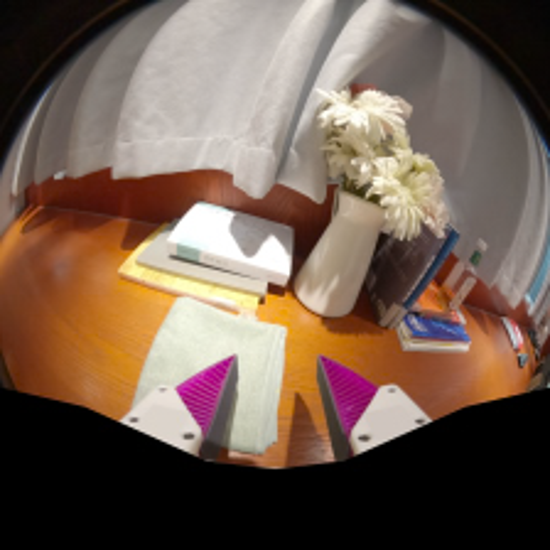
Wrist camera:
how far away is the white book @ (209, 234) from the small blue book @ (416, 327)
18.1 inches

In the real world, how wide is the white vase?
3.7 inches

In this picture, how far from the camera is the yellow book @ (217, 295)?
13.6 inches

